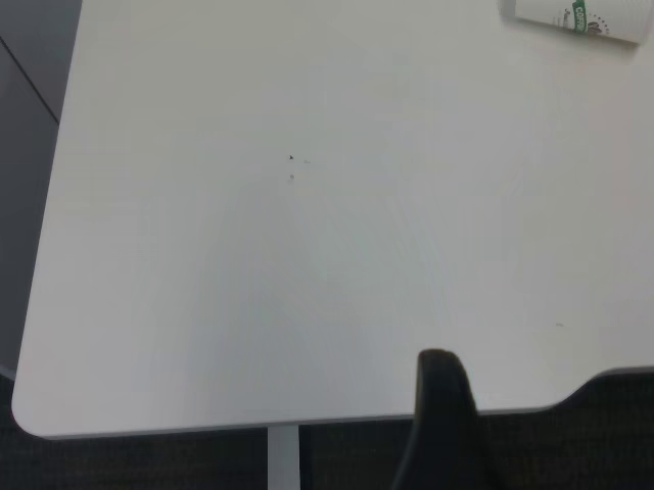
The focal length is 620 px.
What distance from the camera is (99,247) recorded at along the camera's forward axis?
53.8 cm

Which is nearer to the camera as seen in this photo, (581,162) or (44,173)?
(581,162)

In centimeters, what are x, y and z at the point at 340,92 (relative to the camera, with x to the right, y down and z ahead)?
(0.7, -15.4, 60.0)

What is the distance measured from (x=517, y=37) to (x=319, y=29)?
196 mm

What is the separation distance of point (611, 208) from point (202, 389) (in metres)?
0.364

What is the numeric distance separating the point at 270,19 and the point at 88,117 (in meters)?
0.207

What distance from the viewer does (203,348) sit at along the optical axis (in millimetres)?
492

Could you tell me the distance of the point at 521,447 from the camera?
1.285m

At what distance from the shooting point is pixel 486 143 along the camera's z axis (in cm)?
56.6

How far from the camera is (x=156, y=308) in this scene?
509 millimetres

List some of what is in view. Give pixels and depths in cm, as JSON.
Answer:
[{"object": "cup", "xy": [582, 18], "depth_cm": 56.4}]

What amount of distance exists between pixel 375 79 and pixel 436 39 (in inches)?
3.08

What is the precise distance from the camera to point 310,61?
619 millimetres

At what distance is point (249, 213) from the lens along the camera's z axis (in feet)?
1.787

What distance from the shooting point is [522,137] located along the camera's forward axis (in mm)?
567

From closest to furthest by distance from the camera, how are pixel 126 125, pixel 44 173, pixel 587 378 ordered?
pixel 587 378
pixel 126 125
pixel 44 173

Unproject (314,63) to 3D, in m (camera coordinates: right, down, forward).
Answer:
(-0.019, -0.186, 0.618)

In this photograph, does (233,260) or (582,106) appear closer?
(233,260)
